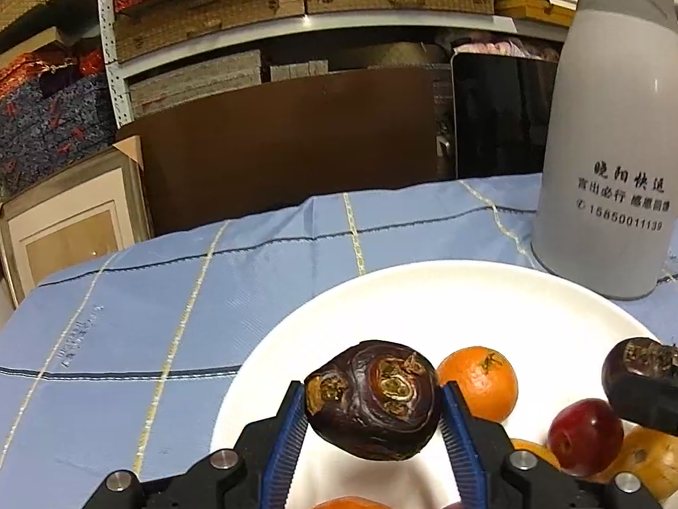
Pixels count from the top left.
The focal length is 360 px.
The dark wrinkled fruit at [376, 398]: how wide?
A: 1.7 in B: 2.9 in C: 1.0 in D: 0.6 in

A

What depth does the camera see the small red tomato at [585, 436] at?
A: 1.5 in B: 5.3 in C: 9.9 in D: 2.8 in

B

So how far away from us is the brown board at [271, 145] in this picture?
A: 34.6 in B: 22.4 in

A

